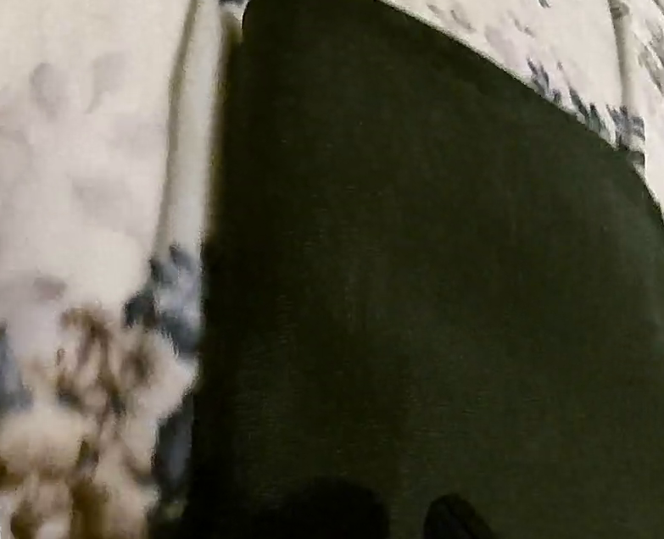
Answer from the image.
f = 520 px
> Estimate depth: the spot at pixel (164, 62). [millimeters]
159mm
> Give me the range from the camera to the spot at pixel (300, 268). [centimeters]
13.8cm
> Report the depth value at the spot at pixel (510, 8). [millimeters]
327mm
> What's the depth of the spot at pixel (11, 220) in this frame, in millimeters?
117mm
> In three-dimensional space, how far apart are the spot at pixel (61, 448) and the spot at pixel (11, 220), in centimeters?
6.3cm
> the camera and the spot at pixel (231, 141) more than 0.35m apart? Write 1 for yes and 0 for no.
0
